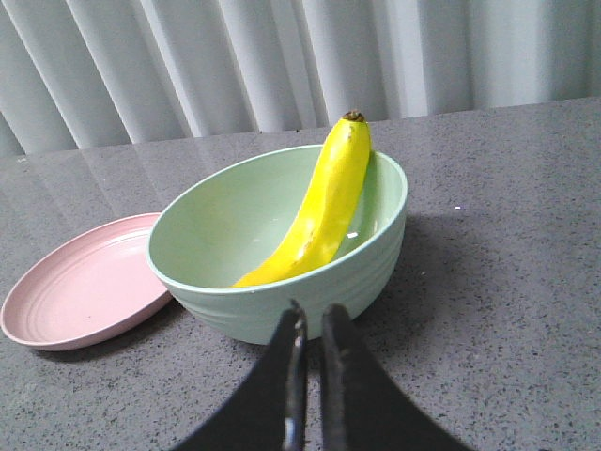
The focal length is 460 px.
<question>Which one is closer to the lens, the spot at pixel 524,71 or the spot at pixel 552,199, in this image?</question>
<answer>spot at pixel 552,199</answer>
<question>How far into the scene is the spot at pixel 288,335, counting from the camera? In inches, please. Number only.</question>
<answer>3.8</answer>
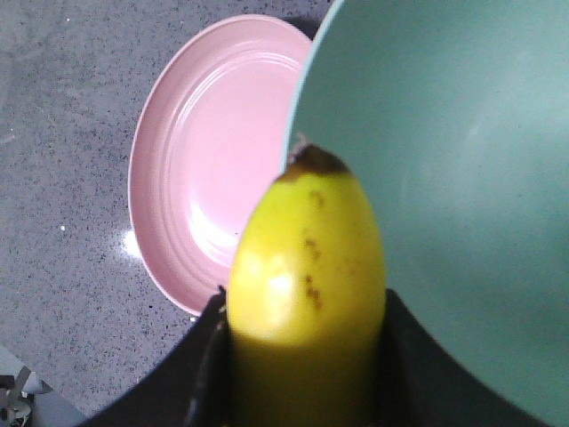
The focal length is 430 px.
<question>Which one is closer to the lens, the spot at pixel 133,79 or the spot at pixel 335,229, in this image?</question>
<answer>spot at pixel 335,229</answer>
<question>How far into the scene is the spot at pixel 251,400, counting from the camera? In inches, please. Number only.</question>
<answer>3.5</answer>
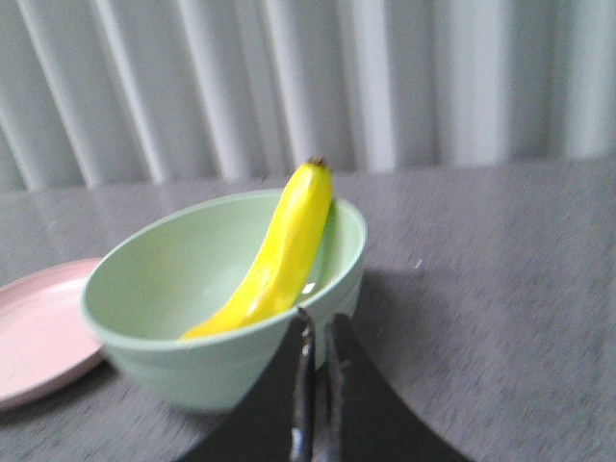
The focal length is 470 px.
<question>Which one is closer to the lens, the spot at pixel 344,259 or the spot at pixel 294,139, in this image?</question>
<answer>spot at pixel 344,259</answer>
<question>How far into the scene is the spot at pixel 93,183, counting from the camera? In inches, please. Number only.</question>
<answer>33.6</answer>
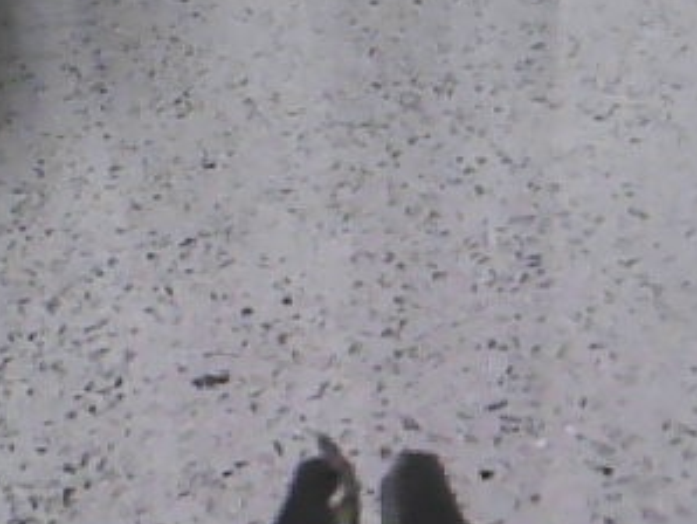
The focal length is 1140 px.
<question>Which one is closer to the lens, the spot at pixel 249,295 or the spot at pixel 176,494, in this image?</question>
<answer>spot at pixel 176,494</answer>
<question>How far into the scene is the spot at pixel 513,464, counting from the camera? In inches, please. Number only.</question>
<answer>6.8</answer>
